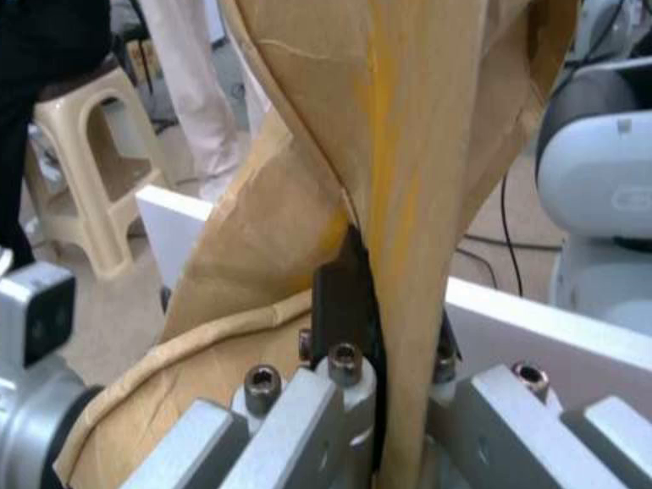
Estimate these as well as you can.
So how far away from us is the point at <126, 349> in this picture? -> Roughly 40.9 inches.
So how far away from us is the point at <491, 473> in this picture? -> Roughly 3.1 inches.
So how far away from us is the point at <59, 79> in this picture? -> Roughly 45.0 inches.
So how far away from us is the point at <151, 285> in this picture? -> Roughly 47.8 inches.
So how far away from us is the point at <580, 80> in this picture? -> Roughly 26.8 inches.
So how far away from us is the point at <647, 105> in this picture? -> Roughly 26.0 inches.
